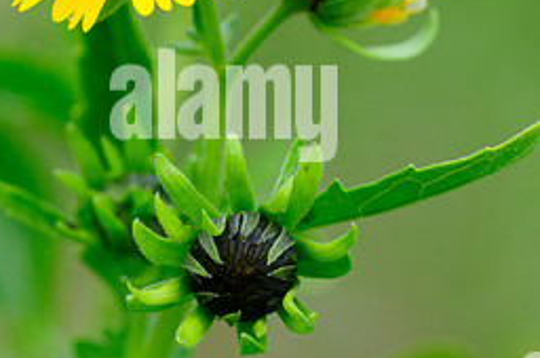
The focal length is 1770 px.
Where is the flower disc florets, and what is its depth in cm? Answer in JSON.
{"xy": [243, 268], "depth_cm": 21.8}
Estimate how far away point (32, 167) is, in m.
0.333
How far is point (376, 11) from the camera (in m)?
0.244
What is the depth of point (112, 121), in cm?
25.4
